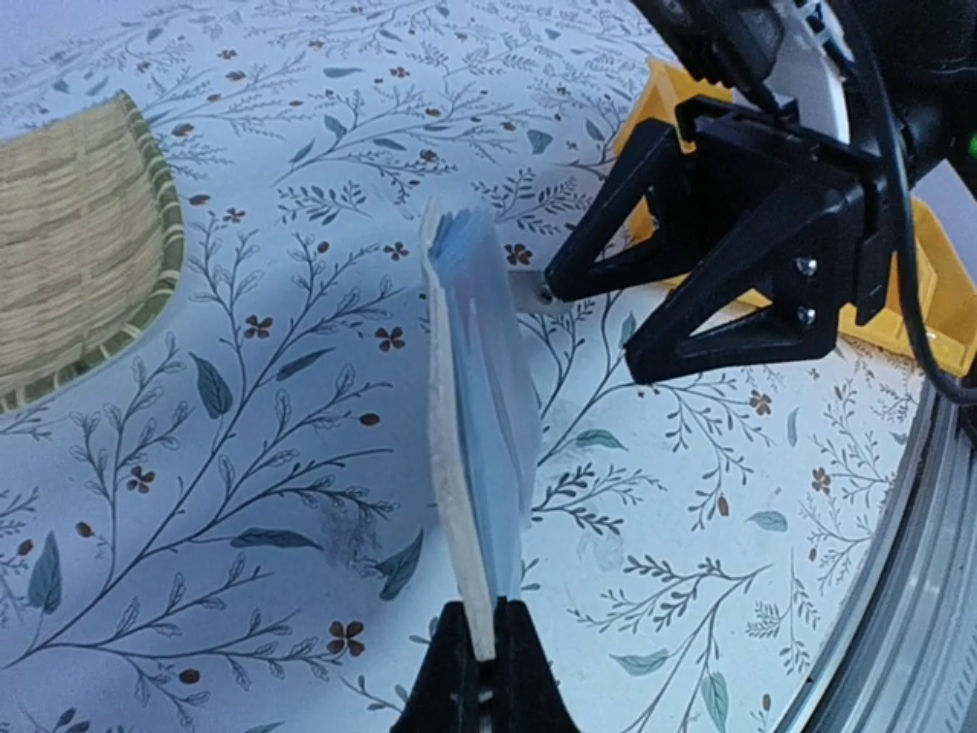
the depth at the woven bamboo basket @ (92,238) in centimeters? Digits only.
21.1
